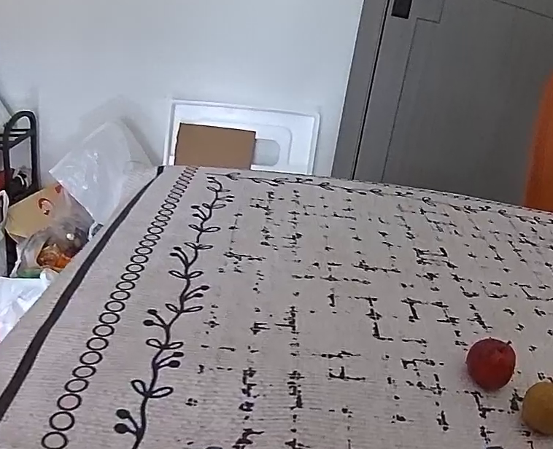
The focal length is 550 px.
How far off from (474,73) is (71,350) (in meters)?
1.63

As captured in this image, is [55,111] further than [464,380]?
Yes

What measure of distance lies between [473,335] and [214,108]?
1485mm

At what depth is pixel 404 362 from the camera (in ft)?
0.84

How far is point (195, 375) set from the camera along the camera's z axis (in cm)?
23.1

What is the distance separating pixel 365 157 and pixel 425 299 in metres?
1.44

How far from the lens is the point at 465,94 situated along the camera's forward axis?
5.352 feet

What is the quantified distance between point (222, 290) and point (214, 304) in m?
0.02

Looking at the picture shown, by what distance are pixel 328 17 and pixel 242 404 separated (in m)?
1.54

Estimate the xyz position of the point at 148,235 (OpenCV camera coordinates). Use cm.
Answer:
(-8.6, 0.6, 35.8)

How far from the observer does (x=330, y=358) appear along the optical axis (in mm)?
254

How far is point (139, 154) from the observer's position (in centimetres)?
158.4

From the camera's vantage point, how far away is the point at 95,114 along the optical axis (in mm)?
1699

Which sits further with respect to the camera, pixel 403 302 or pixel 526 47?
pixel 526 47

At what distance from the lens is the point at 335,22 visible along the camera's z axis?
1.58 meters

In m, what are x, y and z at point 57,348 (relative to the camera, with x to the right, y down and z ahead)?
(-0.107, 0.055, 0.242)

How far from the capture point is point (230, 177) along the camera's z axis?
48.4 centimetres

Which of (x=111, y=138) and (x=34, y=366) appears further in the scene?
(x=111, y=138)

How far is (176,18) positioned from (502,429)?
161.1 centimetres

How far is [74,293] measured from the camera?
0.29 meters

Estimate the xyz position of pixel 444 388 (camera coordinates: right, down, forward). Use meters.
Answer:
(0.079, 0.077, 0.239)

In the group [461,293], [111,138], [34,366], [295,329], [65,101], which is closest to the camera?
[34,366]

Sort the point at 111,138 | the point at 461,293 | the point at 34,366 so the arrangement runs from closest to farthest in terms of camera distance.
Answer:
the point at 34,366 → the point at 461,293 → the point at 111,138
